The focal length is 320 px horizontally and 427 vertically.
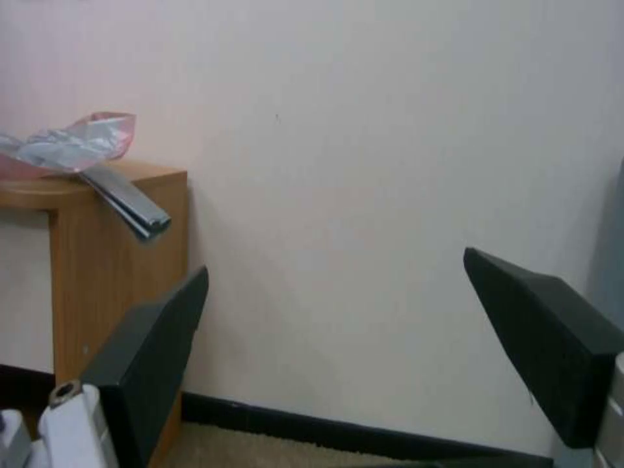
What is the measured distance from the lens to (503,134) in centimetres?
60.5

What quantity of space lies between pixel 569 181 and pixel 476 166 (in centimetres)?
18.1

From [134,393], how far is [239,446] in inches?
28.08

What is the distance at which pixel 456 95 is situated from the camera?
1.968ft

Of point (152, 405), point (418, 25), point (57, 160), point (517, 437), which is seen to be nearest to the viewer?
point (152, 405)

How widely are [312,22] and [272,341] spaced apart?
1.636ft

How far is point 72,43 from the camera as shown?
628 millimetres

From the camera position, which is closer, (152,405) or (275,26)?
(152,405)

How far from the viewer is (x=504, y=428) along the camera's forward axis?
2.302 ft

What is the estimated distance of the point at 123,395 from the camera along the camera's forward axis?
0.254ft

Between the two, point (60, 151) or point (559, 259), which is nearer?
point (60, 151)

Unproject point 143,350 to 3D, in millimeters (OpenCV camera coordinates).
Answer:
(-47, 24, 86)

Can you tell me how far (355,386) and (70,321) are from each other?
1.771 feet

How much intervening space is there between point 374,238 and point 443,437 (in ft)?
1.27

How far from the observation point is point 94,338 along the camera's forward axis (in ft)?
1.36

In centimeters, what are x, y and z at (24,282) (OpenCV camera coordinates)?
(-32.8, 4.1, 35.5)

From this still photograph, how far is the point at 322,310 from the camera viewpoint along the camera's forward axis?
684 millimetres

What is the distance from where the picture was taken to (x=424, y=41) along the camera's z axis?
1.933 feet

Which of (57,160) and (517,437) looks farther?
(517,437)

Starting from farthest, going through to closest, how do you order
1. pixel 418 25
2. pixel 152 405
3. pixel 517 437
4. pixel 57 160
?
pixel 517 437 > pixel 418 25 > pixel 57 160 > pixel 152 405

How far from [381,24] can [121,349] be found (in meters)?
0.62

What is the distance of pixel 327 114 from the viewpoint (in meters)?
0.62

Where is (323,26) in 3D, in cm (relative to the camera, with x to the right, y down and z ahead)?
(2.0, -29.6, 59.6)
